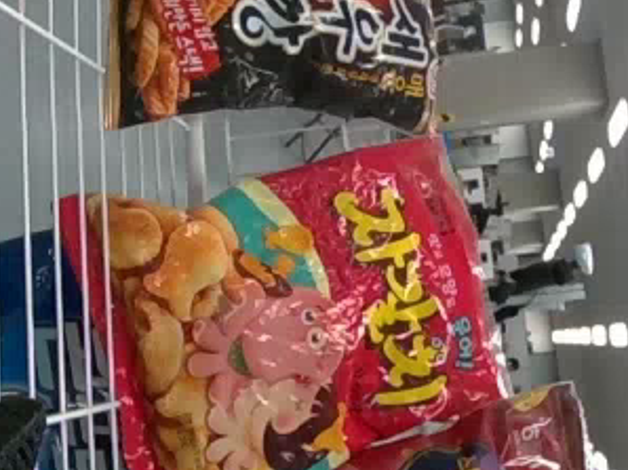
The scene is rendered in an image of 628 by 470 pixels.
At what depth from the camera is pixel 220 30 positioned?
43.4 cm

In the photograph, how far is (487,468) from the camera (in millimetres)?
436

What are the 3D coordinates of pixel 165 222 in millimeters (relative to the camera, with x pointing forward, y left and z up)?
(417, 73, 7)

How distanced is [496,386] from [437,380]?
4.0cm

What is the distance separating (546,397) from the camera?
452 mm

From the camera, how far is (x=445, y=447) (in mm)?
445

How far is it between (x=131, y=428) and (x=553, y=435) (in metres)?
0.222

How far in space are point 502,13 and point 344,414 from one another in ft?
20.926

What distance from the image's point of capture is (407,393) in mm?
460

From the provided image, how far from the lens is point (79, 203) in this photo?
415 millimetres

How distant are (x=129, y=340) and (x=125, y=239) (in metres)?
0.049

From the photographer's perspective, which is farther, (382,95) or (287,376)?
(382,95)

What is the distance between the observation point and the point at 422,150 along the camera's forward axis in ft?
1.678

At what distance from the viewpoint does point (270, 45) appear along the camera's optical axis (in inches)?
17.55

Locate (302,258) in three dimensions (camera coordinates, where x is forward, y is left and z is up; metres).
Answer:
(0.441, 0.005, -0.012)

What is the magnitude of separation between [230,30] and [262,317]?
15.1cm

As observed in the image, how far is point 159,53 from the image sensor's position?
42.3 centimetres

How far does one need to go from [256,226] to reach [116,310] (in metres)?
0.084

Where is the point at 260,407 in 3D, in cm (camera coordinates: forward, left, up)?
(41.4, 2.6, -8.4)
